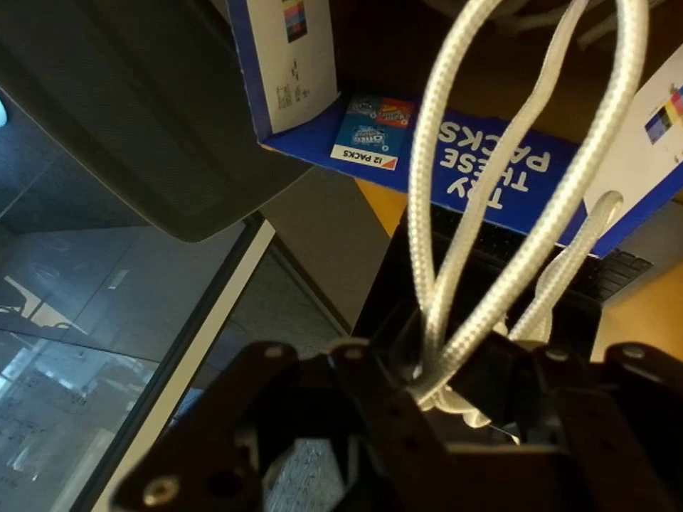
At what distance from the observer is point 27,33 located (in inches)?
20.50

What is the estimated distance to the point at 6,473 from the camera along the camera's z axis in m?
2.547

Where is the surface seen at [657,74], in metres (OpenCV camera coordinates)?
(0.177, -0.102, 0.297)

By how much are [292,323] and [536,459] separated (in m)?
3.265

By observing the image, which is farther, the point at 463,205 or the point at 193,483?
the point at 463,205

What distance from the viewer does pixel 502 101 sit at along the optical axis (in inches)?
15.44

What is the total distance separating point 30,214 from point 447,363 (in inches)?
180.13

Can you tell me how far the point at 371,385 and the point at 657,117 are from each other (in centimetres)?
26.6

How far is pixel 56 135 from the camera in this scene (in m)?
0.557

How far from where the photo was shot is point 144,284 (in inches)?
119.63

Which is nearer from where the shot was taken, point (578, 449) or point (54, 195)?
point (578, 449)

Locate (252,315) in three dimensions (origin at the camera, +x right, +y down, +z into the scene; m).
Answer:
(-0.528, 0.354, 3.094)

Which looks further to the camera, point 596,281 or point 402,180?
point 596,281

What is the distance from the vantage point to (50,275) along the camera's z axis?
139.90 inches

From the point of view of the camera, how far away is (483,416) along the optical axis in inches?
5.29

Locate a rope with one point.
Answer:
(591, 153)

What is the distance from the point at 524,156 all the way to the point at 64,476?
2700 mm

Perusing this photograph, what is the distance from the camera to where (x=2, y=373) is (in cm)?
306.3
